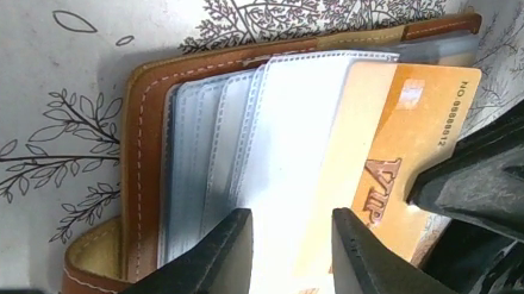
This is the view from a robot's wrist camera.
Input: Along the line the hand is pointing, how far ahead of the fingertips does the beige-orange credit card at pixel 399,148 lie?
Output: Around 0.035 m
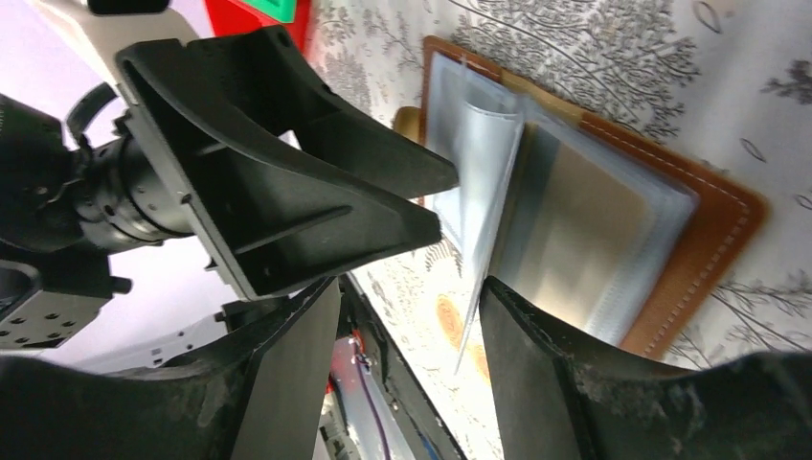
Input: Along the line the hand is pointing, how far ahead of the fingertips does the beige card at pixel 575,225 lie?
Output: Around 0.009 m
